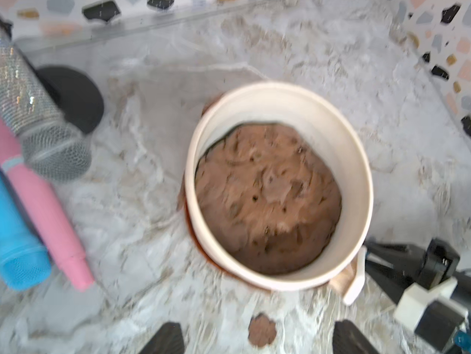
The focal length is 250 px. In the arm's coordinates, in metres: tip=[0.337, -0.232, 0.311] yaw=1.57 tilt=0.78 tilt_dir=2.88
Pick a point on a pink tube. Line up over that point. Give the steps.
Pink tube: pixel (34, 191)
Spot straight below the gripper: (209, 284)
Offset right in the image: about -0.226 m
Offset up in the image: about 0.110 m
Image right, in the arm's axes = (cos(yaw), sin(yaw)) = (cos(1.57), sin(1.57)) = (0.001, 1.000)
Image up, in the arm's axes = (-sin(yaw), cos(yaw)) = (-1.000, 0.001)
Move = offset right * image right + offset up * image up = -0.226 * (0.001, 1.000) + 0.110 * (-1.000, 0.001) = (-0.110, -0.226) m
Goal = tip + move = (0.337, -0.232) + (-0.110, -0.226) = (0.227, -0.458) m
Length of the move = sqrt((-0.110)^2 + (-0.226)^2) = 0.251 m
Lined up before moving (within 0.02 m)? 0.251 >= 0.02, so no
